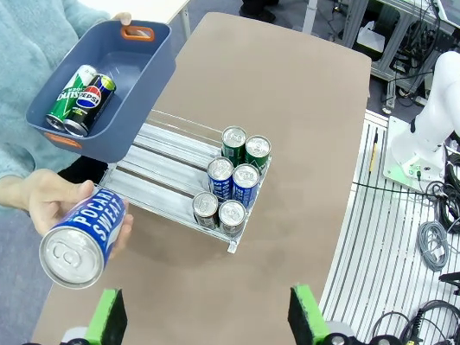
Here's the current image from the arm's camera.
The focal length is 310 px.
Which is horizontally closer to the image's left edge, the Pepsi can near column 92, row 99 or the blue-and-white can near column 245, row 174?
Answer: the Pepsi can
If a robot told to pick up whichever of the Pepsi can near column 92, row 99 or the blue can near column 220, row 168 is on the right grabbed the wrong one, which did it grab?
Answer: the Pepsi can
